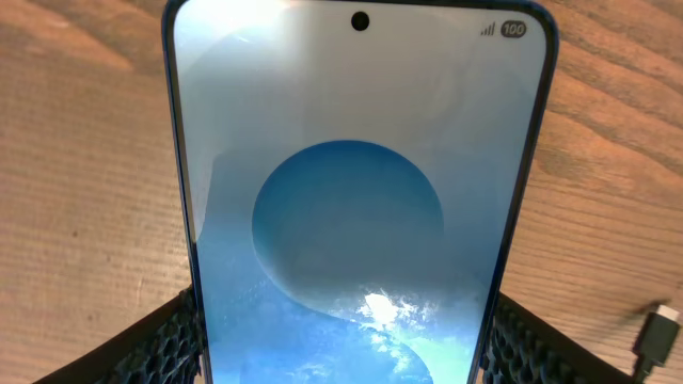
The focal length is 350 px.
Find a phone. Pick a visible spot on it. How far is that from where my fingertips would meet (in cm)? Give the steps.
Where the fingertips would meet: at (340, 314), depth ~ 9.5 cm
Phone: at (356, 106), depth ~ 6.8 cm
Forward = object depth - fingertip depth = 6.8 - 9.5 = -2.7 cm
Right of the fingertips ~ 0.3 cm
Down from the fingertips ~ -5.0 cm
Straight-line distance = sqrt(forward**2 + right**2 + down**2) = sqrt((-2.7)**2 + 0.3**2 + (-5.0)**2) = 5.7 cm
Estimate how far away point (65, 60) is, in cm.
11.7
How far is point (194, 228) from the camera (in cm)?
7.7
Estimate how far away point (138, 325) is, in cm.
7.3
